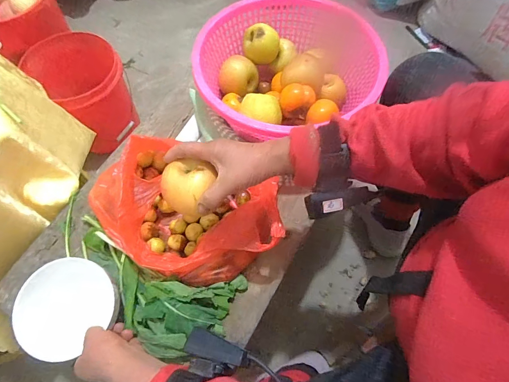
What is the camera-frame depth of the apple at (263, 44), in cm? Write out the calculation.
Opposite edges: (261, 22), (261, 65)
Actual span across the line of sight ~ 7.9 cm
Apparent span = 65 - 22 = 43 px
Focal length ~ 310 px
Distance from the camera = focal length * actual span / apparent span = 310 * 7.9 / 43 = 57.0 cm
